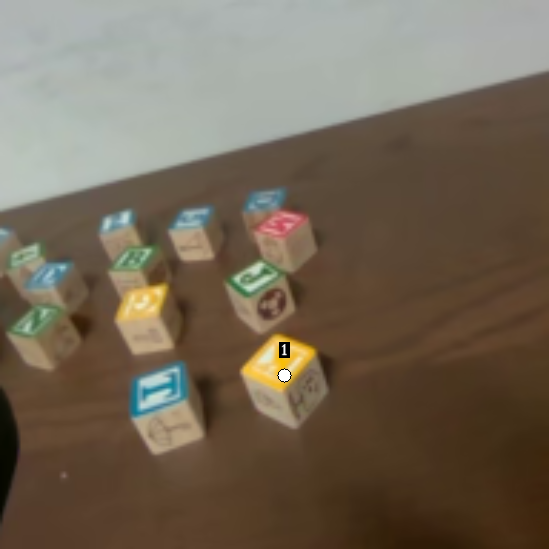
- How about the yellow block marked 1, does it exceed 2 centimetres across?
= Yes
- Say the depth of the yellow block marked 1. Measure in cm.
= 29.2
